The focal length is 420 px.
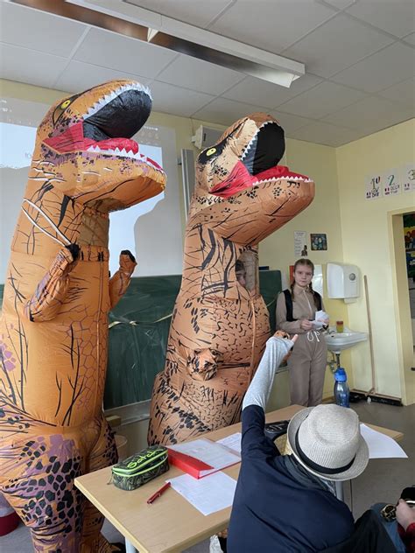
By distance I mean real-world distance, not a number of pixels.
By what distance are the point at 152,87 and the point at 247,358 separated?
6.99 ft

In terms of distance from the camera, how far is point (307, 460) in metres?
0.96

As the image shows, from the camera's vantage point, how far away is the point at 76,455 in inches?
59.6

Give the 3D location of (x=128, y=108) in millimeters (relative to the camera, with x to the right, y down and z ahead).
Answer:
(-291, -619, 1536)

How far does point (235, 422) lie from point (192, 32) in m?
2.07

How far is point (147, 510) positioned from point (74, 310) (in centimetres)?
73

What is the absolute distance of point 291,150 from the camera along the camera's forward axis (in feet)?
14.0

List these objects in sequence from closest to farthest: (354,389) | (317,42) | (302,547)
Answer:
(302,547), (317,42), (354,389)

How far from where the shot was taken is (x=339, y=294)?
4387 mm

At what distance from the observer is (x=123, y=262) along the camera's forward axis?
1867 mm

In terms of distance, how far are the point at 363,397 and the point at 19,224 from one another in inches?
159

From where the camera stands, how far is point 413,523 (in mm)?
1403

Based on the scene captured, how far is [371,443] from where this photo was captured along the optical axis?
167cm

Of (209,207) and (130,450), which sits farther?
(130,450)

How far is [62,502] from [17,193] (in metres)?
1.98

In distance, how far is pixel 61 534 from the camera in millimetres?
1443

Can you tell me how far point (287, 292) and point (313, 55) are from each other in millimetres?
1682

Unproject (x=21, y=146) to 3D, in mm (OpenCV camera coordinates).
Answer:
(-1209, -845, 2719)

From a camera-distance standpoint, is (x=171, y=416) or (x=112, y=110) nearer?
(x=112, y=110)

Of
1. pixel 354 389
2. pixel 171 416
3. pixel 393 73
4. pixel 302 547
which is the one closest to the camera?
pixel 302 547

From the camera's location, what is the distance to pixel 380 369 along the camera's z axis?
4.43 meters

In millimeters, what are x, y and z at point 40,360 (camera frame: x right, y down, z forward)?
(-598, 303, 1500)

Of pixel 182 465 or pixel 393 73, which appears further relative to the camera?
pixel 393 73
